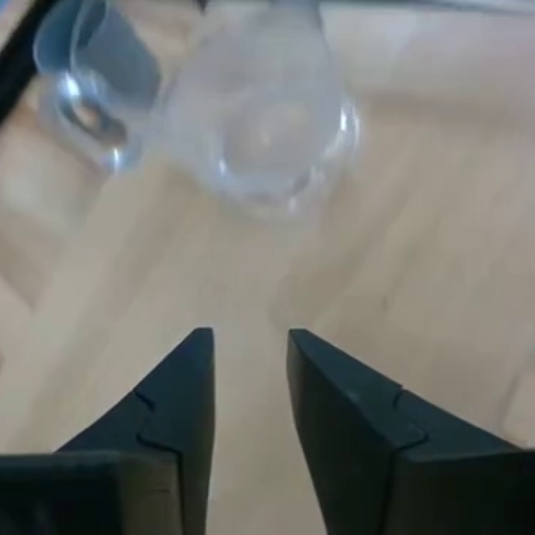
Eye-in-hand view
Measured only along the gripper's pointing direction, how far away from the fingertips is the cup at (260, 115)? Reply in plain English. The cup at (260, 115): 128 millimeters.
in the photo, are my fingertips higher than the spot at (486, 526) Yes.
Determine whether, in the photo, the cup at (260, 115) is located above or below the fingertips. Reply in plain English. In the photo, the cup at (260, 115) is above the fingertips.
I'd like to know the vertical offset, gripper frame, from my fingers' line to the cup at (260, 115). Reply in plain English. Should be 43 millimeters up.
